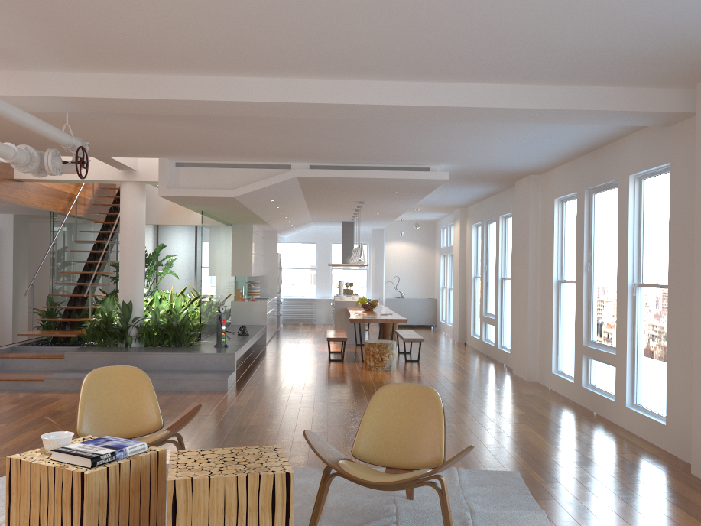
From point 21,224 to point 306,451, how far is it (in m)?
9.42

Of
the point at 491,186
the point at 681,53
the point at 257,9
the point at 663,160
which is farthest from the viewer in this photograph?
the point at 491,186

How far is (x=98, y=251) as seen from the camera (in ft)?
35.3

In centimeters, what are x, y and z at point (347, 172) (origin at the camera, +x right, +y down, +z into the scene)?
(-4, -107, 804)

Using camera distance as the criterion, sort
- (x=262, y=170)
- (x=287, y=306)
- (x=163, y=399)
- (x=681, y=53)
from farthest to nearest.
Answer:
(x=287, y=306), (x=262, y=170), (x=163, y=399), (x=681, y=53)

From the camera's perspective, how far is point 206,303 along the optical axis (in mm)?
10245

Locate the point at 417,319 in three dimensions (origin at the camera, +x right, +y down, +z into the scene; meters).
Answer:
(1.68, 1.42, 17.05)

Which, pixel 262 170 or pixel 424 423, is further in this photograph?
pixel 262 170

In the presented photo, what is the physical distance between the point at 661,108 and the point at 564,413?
10.6 ft

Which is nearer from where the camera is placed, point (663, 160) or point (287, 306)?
point (663, 160)

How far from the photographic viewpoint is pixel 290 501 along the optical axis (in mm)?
3022

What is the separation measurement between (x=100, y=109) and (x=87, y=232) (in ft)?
24.4

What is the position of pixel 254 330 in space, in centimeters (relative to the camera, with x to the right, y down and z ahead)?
(-164, 116, 1163)

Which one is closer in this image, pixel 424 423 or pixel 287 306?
pixel 424 423

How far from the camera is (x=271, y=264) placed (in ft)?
50.2

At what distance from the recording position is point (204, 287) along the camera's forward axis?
33.2 feet

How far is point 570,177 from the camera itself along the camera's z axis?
7.71 meters

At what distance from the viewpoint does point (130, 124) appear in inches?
240

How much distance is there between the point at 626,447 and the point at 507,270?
5.47 meters

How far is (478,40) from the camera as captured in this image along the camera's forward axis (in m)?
4.01

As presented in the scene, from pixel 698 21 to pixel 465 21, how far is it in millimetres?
1252

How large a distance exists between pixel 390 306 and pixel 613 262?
34.5 feet

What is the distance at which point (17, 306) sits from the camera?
40.7 feet
